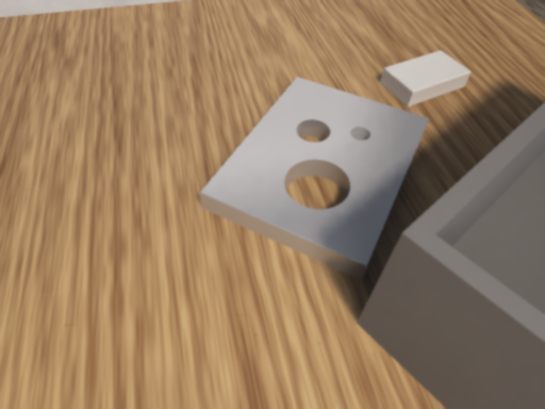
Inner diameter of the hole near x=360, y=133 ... 13 mm
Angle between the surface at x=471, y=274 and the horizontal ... 0 degrees
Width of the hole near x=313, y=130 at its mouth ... 23 mm
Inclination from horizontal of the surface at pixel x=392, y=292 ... 90 degrees
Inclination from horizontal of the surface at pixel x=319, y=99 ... 0 degrees
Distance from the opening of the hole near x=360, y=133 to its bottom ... 7 mm
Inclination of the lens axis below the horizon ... 52 degrees
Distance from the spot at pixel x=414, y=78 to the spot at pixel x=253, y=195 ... 167 mm
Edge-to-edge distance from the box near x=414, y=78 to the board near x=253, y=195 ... 25 mm
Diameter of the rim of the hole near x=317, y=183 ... 39 mm
